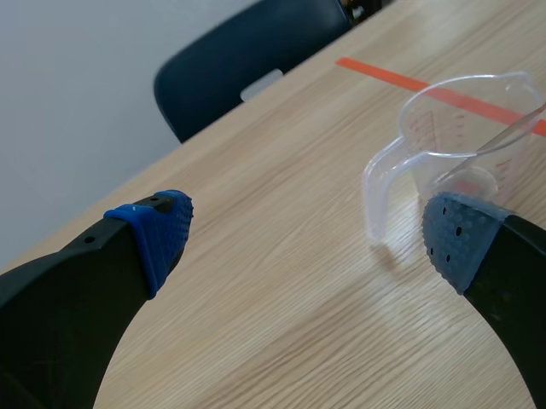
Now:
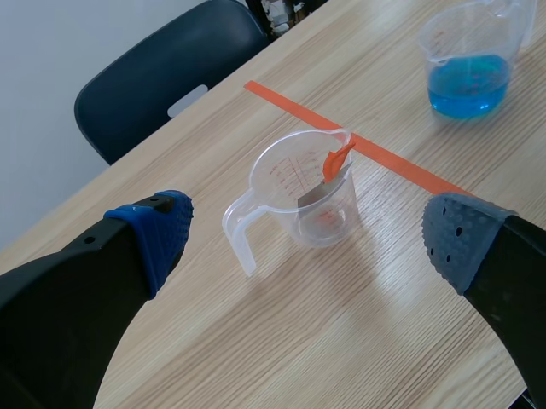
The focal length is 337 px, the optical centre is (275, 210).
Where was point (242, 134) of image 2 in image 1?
[341, 106]
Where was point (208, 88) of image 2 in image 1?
[283, 72]
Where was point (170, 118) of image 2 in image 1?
[242, 100]
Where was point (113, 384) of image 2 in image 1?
[215, 357]
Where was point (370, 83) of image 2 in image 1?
[493, 53]
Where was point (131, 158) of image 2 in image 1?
[213, 132]
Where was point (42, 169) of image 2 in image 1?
[106, 152]
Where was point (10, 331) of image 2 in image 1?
on the gripper
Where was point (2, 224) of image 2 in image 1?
[67, 202]
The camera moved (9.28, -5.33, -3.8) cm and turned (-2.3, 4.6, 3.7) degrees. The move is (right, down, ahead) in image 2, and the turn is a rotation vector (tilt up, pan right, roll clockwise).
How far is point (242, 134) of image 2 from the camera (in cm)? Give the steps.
Same point in image 1: (341, 106)
Lens distortion: small
Corrected for the turn = (341, 106) rotated by (2.3, -4.6, -3.7) degrees = (307, 89)
Disparity in x = 307 − 242 = 65 px
Pixels from centre = 307 − 275 = 32 px
Depth = (focal length × move right − pixels from centre × move ahead) ÷ disparity = (337 × 9.28 − 32 × (-3.8)) ÷ 65 = (3127.36 − (-121.6)) ÷ 65 = 3248.96 ÷ 65 = 50.0 cm
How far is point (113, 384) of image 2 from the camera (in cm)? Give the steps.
Same point in image 1: (215, 357)
Lens distortion: small
Corrected for the turn = (215, 357) rotated by (2.3, -4.6, -3.7) degrees = (197, 348)
Disparity in x = 197 − 113 = 84 px
Pixels from centre = 197 − 275 = -78 px
Depth = (focal length × move right − pixels from centre × move ahead) ÷ disparity = (337 × 9.28 − (-78) × (-3.8)) ÷ 84 = (3127.36 − 296.4) ÷ 84 = 2830.96 ÷ 84 = 33.7 cm
